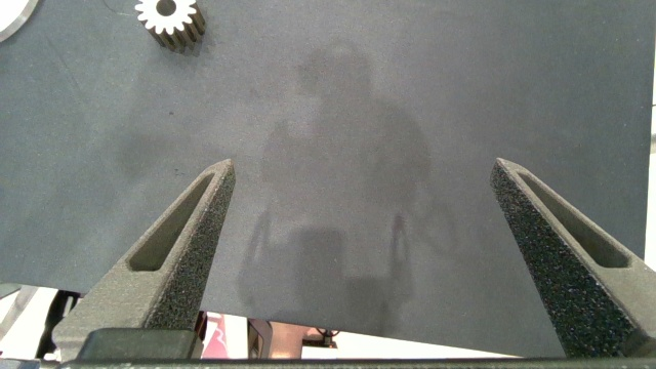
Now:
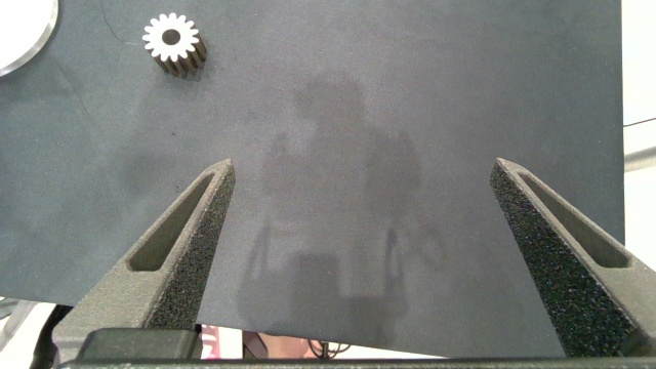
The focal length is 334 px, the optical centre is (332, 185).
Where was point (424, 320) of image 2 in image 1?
[432, 309]
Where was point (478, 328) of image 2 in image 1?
[487, 318]
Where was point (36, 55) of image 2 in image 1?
[22, 26]
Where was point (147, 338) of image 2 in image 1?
on the gripper
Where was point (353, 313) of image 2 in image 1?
[358, 301]
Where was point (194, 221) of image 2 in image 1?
on the gripper
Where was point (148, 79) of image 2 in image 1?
[142, 53]
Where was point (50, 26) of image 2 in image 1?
out of view
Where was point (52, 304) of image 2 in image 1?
[51, 289]
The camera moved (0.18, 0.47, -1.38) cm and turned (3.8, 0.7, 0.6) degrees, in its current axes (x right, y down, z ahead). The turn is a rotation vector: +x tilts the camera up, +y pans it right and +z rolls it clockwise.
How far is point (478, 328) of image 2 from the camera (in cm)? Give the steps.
Same point in image 1: (487, 318)
Lens distortion: small
Corrected for the turn = (487, 318) rotated by (-3.8, -0.7, -0.6) degrees = (488, 342)
Parallax in y = 342 - 328 = 14 px
Pixels from centre = 342 - 185 = 157 px
Depth = (focal length × move down - pixels from centre × move ahead) / parallax = (334 × 0.47 - 157 × (-1.38)) / 14 = (156.98 - (-216.66)) / 14 = 373.64 / 14 = 26.7 cm
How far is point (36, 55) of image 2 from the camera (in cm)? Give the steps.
Same point in image 1: (22, 26)
Lens distortion: small
Corrected for the turn = (22, 26) rotated by (-3.8, -0.7, -0.6) degrees = (22, 54)
Parallax in x = 22 - 36 = -14 px
Pixels from centre = 22 - 332 = -310 px
Depth = (focal length × move right - pixels from centre × move ahead) / parallax = (334 × 0.18 - (-310) × (-1.38)) / (-14) = (60.12 - 427.8) / (-14) = -367.68 / (-14) = 26.3 cm
